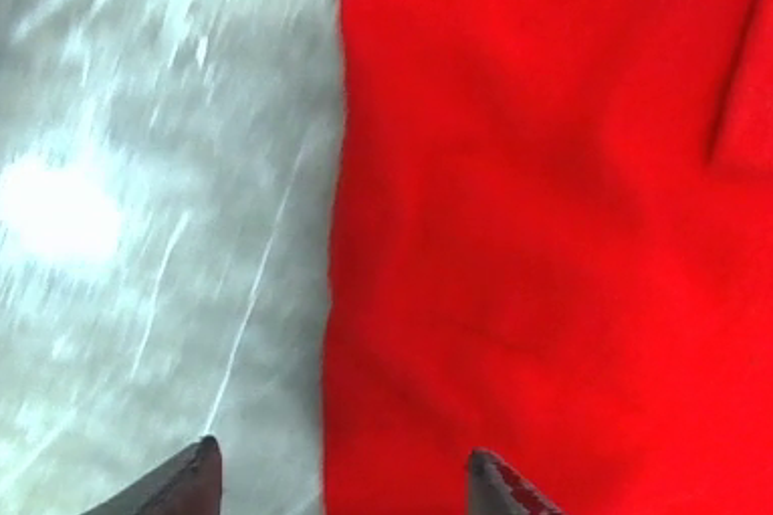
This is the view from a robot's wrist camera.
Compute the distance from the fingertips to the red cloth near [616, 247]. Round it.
10 centimetres
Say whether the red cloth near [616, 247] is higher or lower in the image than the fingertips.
higher
